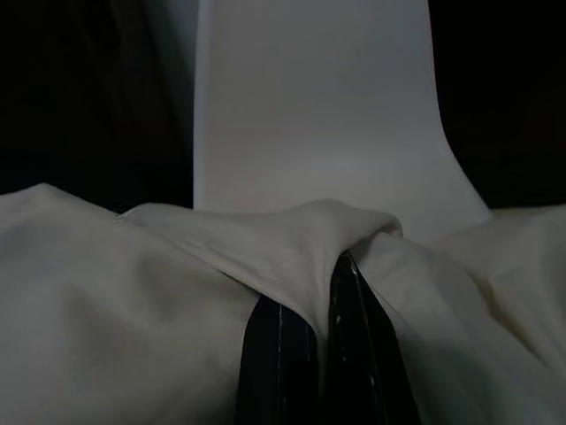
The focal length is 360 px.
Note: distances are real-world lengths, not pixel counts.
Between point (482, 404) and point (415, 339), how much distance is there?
19mm

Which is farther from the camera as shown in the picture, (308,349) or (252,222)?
(252,222)

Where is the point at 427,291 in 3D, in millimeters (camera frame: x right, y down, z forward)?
(41, 22, 103)

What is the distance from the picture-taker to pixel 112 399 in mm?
72

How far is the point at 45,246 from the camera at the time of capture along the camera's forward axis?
0.353ft

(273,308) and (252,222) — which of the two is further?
(252,222)

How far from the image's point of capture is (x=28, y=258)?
104 millimetres

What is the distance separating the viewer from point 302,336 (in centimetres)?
7.2

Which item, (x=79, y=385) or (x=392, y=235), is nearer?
(x=79, y=385)

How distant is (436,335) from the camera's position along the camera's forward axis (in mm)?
93

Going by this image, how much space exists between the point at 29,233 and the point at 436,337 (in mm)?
125

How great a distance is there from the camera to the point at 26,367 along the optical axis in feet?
0.244

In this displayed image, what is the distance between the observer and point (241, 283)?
0.095 metres

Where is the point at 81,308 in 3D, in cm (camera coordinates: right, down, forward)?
(-4.9, 2.3, 8.6)

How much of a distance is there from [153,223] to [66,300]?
3.5cm

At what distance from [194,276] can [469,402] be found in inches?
2.86

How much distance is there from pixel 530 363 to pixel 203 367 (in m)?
0.086

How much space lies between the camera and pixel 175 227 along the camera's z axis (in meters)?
0.112

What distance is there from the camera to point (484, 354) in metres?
0.091

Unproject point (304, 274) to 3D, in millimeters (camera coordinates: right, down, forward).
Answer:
(4, 14, 83)

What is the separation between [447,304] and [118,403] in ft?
0.276
